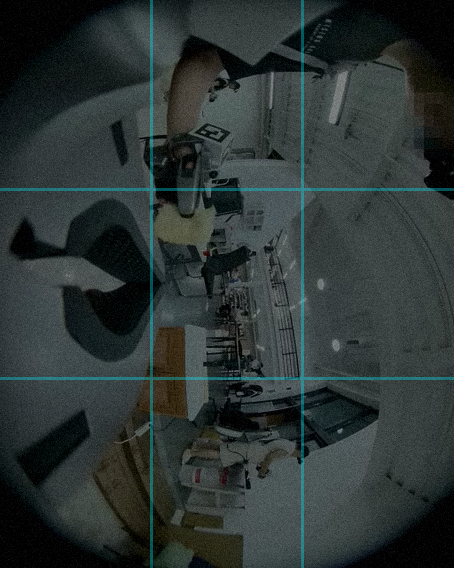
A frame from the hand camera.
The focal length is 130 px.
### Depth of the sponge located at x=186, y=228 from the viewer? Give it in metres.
0.18

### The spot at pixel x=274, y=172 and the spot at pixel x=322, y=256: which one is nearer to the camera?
spot at pixel x=274, y=172

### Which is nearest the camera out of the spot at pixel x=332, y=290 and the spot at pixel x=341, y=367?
spot at pixel x=341, y=367

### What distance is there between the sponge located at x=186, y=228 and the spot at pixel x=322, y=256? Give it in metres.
7.88

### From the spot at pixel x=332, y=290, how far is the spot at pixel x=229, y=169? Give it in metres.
6.66

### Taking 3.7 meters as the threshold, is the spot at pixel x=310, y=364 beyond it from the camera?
Yes

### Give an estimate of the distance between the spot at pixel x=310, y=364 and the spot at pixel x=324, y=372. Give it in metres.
0.91

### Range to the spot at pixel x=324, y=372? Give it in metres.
4.84

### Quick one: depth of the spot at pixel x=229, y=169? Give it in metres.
2.09

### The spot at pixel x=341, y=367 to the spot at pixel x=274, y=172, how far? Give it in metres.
7.52

